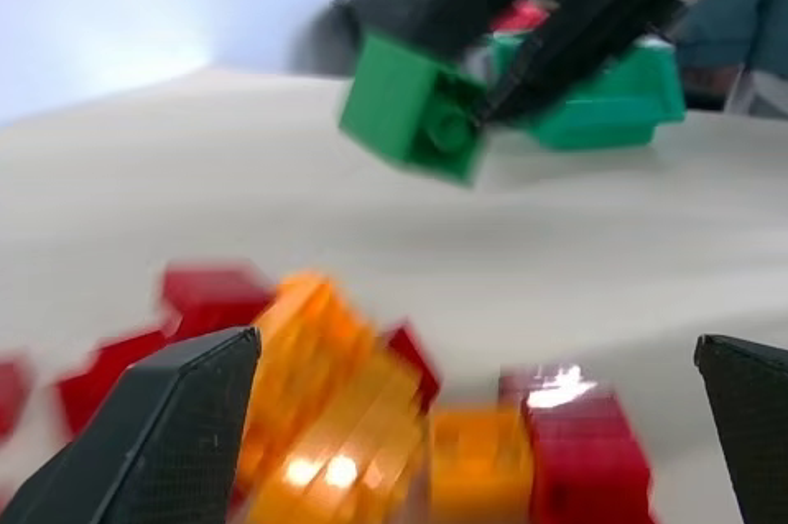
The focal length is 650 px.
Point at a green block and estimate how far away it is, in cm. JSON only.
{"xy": [407, 105], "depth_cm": 20.3}
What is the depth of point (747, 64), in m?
0.95
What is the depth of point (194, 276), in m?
0.23
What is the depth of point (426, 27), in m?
0.25
